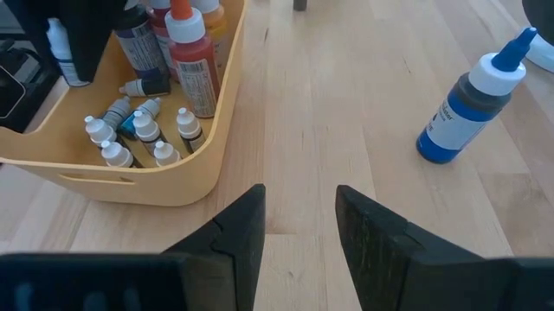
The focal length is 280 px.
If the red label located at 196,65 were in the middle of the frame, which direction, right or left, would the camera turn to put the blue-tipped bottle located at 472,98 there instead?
right
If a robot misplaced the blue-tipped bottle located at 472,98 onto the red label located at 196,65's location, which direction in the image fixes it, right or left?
right
